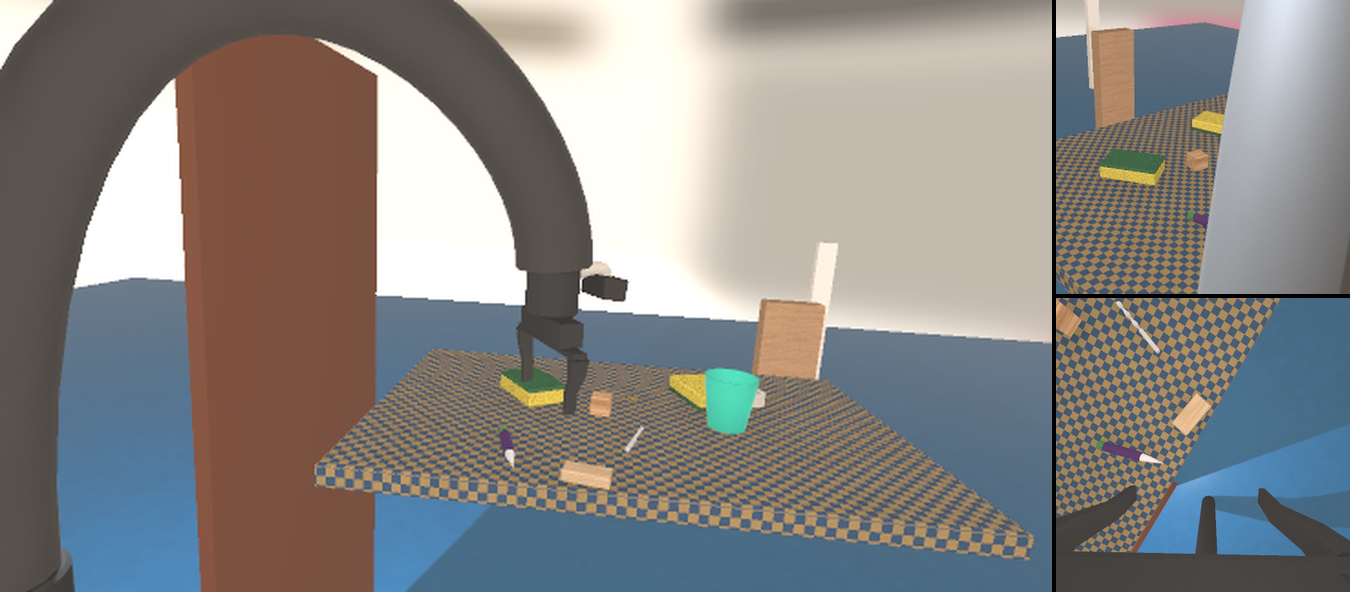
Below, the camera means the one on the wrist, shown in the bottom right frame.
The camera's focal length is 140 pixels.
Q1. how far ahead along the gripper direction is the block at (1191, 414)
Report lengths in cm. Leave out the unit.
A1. 10.4

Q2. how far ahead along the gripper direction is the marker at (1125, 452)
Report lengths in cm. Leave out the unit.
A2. 10.5

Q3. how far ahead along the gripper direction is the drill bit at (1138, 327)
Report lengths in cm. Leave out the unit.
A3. 11.5

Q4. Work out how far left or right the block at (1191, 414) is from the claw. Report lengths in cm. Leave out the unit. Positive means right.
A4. -1.6

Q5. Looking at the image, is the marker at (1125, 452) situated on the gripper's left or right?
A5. left

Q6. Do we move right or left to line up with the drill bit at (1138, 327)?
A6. left

